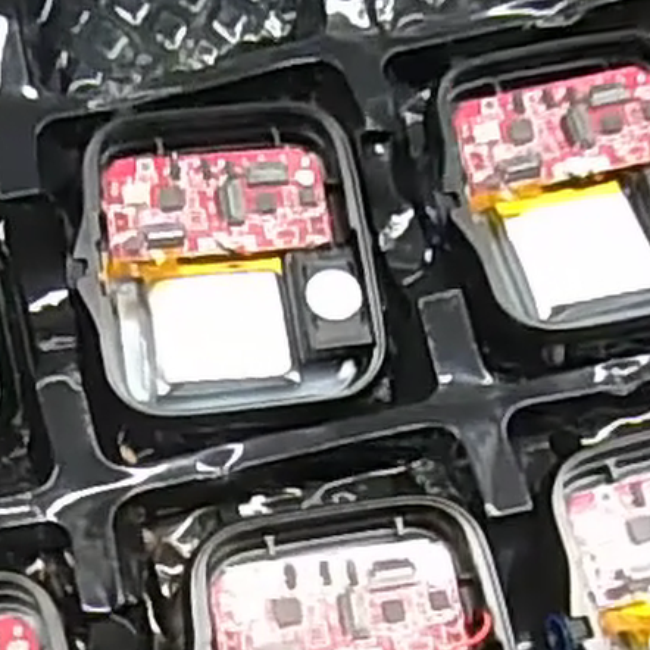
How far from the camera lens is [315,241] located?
154 mm

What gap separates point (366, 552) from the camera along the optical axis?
135mm

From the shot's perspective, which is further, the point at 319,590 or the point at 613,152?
the point at 613,152

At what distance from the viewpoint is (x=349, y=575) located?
0.134 m

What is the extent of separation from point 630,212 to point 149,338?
0.069 metres

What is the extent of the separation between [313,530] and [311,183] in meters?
0.049

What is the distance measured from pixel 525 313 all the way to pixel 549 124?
2.9cm

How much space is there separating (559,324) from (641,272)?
1.4 cm

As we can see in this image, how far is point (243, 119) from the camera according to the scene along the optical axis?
15.9 cm

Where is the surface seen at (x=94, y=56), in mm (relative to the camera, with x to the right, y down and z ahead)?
(-34, -39, 167)

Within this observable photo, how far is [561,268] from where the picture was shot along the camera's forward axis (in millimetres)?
156

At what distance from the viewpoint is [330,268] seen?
0.490ft

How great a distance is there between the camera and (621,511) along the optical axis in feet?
0.463

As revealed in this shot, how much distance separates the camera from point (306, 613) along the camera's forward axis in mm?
131

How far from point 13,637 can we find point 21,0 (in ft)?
0.320

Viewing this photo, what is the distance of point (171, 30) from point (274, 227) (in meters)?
0.039

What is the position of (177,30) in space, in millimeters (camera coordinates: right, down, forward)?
(-22, -44, 170)

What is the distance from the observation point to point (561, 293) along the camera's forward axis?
0.504 ft

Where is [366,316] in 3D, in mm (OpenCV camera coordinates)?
(5, -1, 147)
